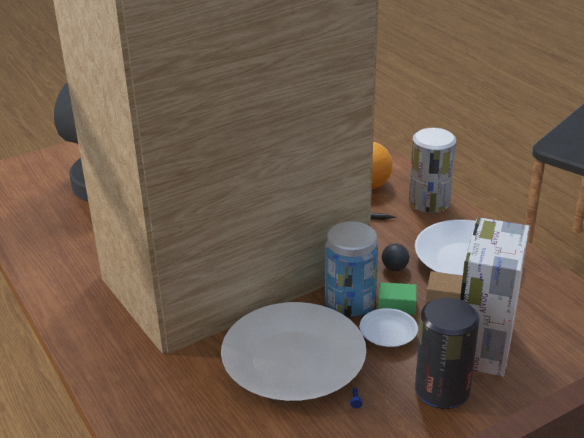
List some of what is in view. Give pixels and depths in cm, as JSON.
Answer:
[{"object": "jar", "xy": [351, 269], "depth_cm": 113.0}, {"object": "bowl", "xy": [388, 327], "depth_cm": 115.7}]

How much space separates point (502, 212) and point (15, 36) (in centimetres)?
256.2

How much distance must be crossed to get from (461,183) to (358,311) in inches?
75.03

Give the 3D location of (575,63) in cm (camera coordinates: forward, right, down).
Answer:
(380.2, 122.9, -67.2)

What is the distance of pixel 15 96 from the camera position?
3633 mm

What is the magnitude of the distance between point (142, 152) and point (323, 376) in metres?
0.36

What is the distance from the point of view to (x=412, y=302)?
1.17 metres

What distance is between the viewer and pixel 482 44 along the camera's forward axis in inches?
157.58

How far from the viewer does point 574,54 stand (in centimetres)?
388.7

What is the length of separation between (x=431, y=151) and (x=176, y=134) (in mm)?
484

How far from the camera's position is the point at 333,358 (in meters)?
1.11

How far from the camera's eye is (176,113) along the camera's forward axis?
965 millimetres

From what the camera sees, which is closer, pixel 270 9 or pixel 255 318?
pixel 270 9

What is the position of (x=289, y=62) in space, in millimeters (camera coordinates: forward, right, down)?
(1021, -3, -182)

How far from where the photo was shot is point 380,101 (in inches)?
139.18

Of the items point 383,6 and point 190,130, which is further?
point 383,6

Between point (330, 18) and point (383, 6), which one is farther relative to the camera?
point (383, 6)

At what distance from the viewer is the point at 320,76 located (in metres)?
1.06
